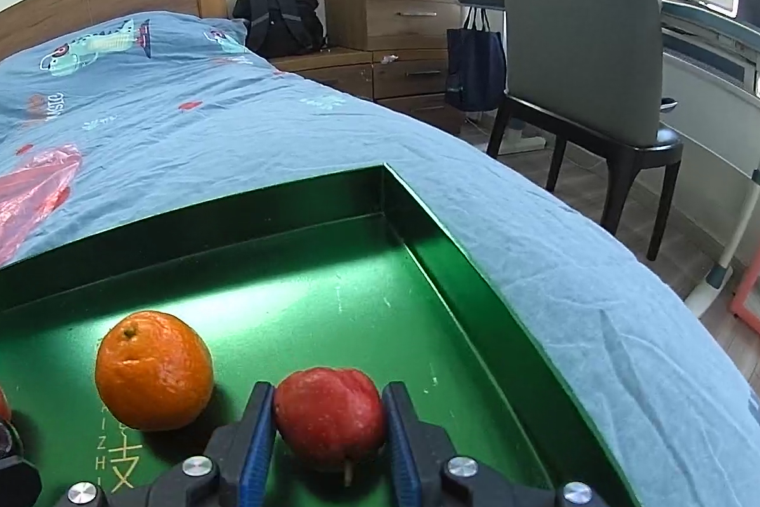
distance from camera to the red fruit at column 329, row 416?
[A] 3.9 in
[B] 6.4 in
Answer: A
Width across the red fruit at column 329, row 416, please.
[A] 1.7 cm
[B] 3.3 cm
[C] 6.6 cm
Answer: B
